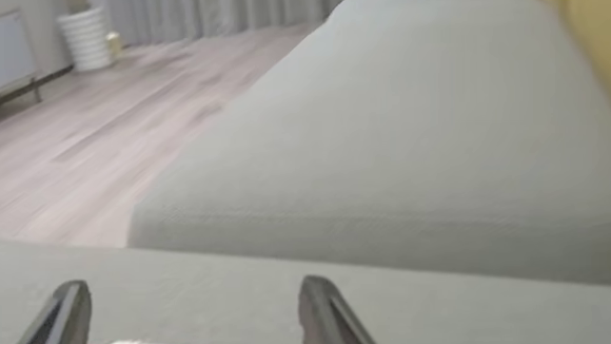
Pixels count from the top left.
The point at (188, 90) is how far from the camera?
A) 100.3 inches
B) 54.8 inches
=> A
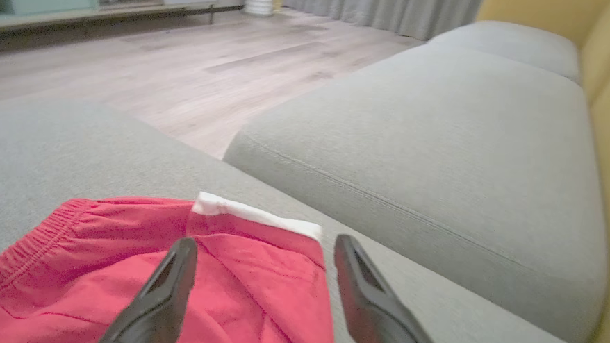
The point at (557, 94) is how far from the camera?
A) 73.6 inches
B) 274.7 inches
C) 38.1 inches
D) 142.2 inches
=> C
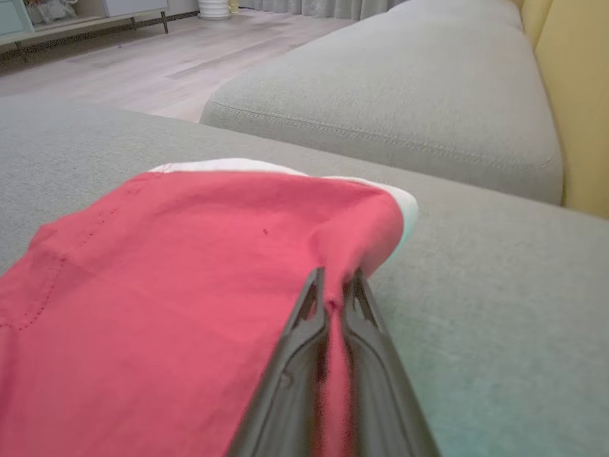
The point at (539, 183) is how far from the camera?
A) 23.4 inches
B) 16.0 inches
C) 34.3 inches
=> B
